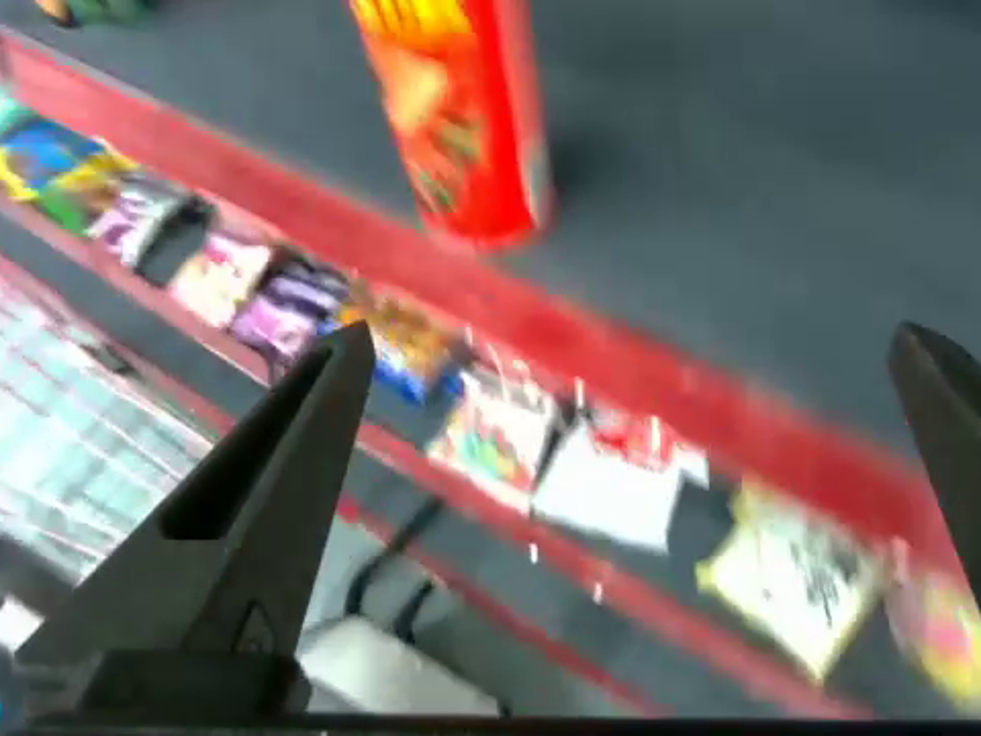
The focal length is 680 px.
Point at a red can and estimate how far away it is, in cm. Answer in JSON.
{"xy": [448, 48], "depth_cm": 22.8}
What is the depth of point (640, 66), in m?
0.39
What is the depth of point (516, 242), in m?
0.32
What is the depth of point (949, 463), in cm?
10.6
